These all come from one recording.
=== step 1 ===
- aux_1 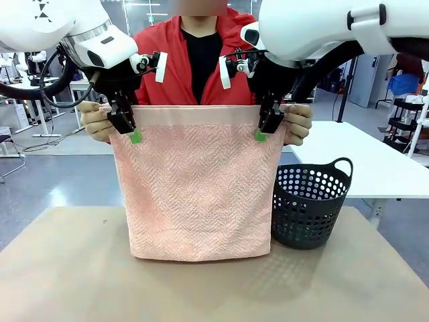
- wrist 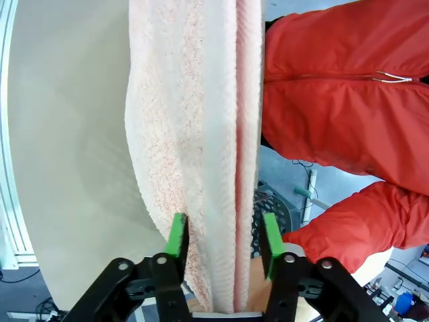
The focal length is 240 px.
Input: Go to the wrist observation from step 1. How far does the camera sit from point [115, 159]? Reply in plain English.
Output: The scene depth at point [115, 159] is 48.4 cm.
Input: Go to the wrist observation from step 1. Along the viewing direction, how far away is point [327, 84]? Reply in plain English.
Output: The image puts point [327, 84] at a depth of 40.6 cm.
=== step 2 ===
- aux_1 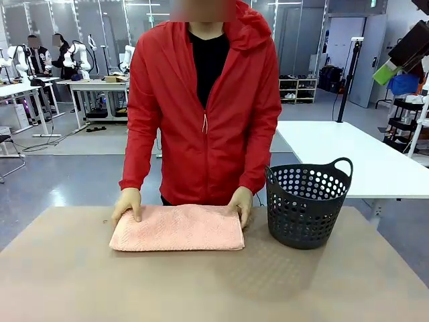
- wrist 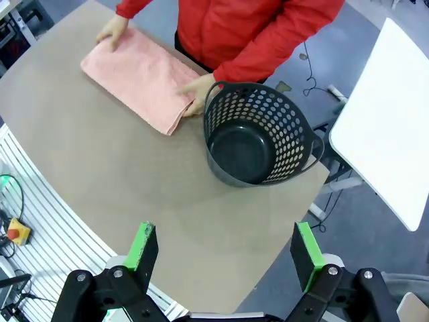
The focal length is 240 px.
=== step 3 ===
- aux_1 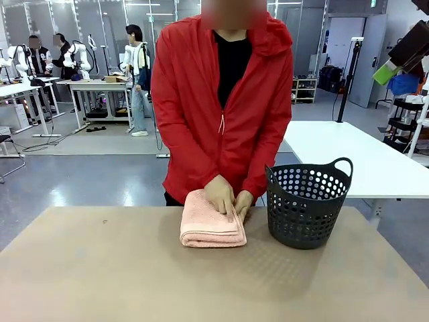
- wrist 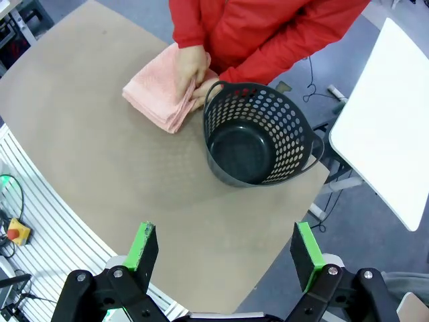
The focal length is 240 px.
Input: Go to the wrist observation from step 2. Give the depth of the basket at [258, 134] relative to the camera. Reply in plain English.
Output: The scene depth at the basket at [258, 134] is 72.1 cm.
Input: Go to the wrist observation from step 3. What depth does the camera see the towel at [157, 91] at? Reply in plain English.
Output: The scene depth at the towel at [157, 91] is 64.9 cm.
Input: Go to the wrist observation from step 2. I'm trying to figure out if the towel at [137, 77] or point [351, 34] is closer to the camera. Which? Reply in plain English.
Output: Of the towel at [137, 77] and point [351, 34], nearest the camera position is the towel at [137, 77].
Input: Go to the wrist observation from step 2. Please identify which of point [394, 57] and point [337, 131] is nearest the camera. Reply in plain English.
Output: In the depth comparison of point [394, 57] and point [337, 131], the closer one is point [337, 131].
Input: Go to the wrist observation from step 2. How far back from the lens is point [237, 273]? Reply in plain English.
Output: Point [237, 273] has a depth from the camera of 63.3 cm.
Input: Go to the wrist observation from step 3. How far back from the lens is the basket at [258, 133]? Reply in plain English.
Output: Relative to the camera, the basket at [258, 133] sits at a depth of 72.0 cm.
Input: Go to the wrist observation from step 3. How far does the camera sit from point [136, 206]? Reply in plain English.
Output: The camera's distance to point [136, 206] comes out to 63.7 cm.
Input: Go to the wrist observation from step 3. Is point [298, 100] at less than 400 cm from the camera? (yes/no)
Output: yes
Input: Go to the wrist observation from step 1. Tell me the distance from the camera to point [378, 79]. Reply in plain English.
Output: From the look of it, point [378, 79] is 31.4 cm from the camera.
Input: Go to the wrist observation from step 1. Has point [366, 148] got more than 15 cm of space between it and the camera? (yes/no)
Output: yes
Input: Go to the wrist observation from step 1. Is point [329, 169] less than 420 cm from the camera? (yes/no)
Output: yes
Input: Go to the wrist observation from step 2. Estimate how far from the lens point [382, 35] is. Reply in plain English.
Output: In camera coordinates, point [382, 35] has a depth of 98.6 cm.
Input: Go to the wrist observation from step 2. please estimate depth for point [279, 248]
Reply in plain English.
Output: The scene depth at point [279, 248] is 66.4 cm.
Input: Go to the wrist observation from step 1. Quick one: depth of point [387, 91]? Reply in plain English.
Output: The distance between the lens and point [387, 91] is 30.7 cm.
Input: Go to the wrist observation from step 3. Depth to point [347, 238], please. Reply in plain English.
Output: Measured from the camera, point [347, 238] is 165.0 cm away.
